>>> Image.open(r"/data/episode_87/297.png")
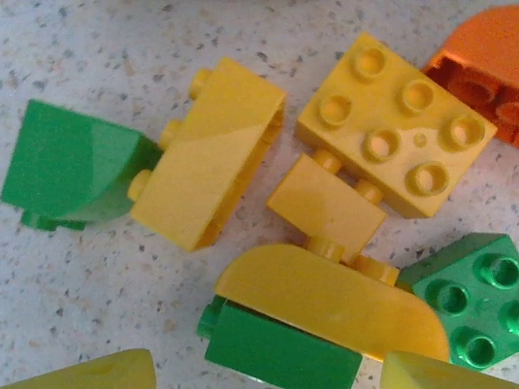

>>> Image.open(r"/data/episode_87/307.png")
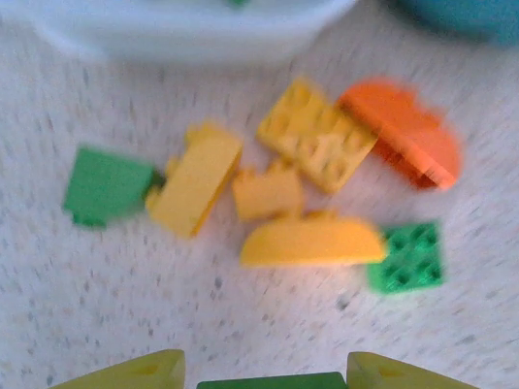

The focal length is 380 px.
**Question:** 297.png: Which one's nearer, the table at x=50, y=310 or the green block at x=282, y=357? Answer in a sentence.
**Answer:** The green block is closer.

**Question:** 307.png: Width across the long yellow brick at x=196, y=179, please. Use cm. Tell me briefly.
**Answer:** Just about 2.5 centimeters.

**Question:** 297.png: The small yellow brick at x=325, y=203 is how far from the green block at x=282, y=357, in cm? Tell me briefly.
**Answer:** About 4.5 centimeters apart.

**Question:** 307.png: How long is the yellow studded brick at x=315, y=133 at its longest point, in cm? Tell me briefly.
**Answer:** 4.7 centimeters end to end.

